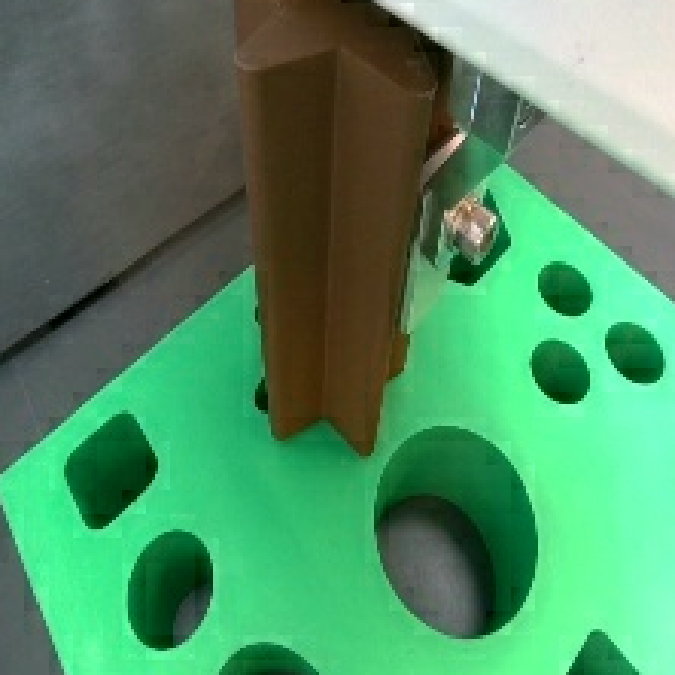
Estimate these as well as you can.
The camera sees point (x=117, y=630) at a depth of 139 millimetres.
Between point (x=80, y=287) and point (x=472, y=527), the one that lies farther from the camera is point (x=80, y=287).
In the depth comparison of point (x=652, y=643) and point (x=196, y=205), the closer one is point (x=652, y=643).
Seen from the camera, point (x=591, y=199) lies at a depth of 292 millimetres.
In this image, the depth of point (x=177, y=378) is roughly 177 millimetres.
